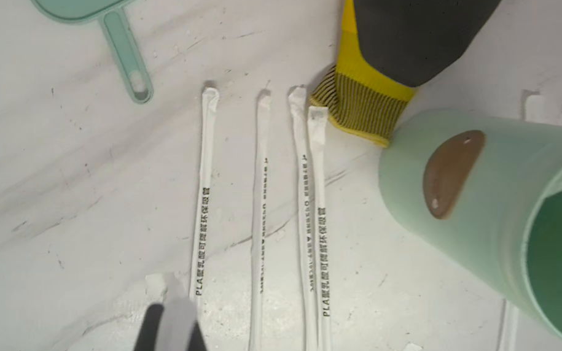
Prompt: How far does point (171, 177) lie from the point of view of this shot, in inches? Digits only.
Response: 14.0

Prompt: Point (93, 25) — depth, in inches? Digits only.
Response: 12.4

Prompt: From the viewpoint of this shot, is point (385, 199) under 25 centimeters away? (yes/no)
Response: no

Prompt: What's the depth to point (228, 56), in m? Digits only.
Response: 0.344

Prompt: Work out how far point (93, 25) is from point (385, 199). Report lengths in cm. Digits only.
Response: 28.3

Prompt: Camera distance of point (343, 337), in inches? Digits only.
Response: 16.4

